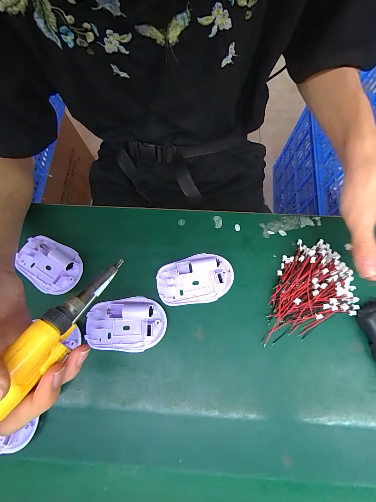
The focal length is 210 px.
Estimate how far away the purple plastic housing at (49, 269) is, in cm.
27.8
